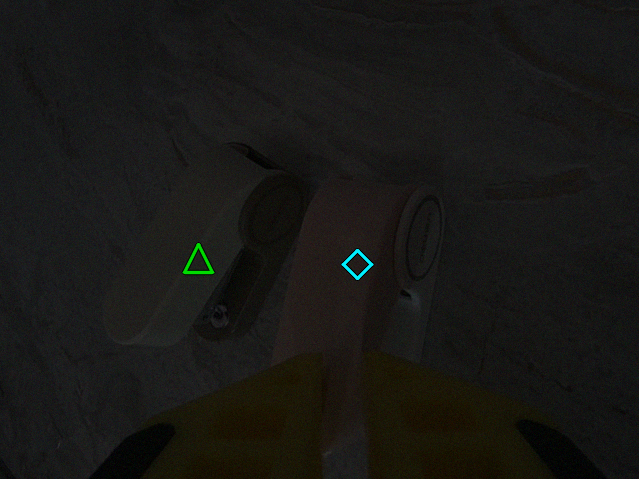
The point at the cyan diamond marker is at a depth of 0.094 m.
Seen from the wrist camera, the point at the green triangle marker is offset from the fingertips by 0.040 m left.
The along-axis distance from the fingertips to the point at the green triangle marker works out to 0.033 m.
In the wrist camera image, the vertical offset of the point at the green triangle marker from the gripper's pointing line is 0.008 m up.
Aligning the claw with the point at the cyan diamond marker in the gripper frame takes 0.002 m right and 0.021 m up.
